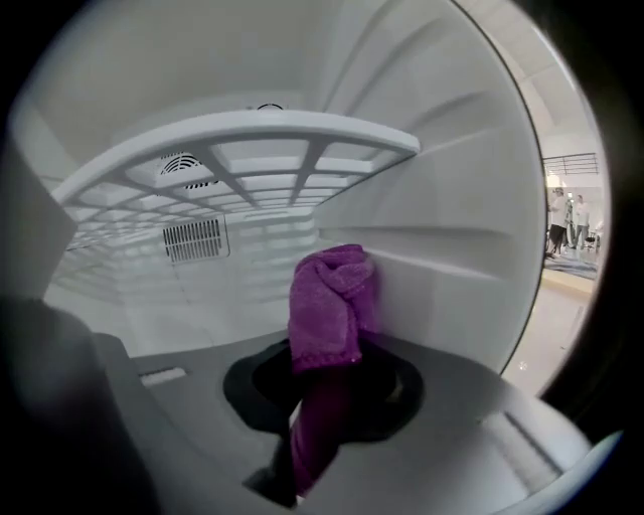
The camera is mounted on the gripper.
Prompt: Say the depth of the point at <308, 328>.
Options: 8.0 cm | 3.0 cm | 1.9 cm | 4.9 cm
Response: 8.0 cm

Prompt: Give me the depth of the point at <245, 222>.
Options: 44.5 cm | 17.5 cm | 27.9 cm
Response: 17.5 cm

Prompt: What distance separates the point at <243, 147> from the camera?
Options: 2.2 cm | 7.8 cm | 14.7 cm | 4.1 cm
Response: 14.7 cm

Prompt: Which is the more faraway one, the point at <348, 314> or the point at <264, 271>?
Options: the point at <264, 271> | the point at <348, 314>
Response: the point at <264, 271>

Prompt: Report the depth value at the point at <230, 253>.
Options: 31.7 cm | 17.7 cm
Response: 17.7 cm

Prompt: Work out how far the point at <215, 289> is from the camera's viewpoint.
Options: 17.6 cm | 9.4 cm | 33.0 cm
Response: 17.6 cm

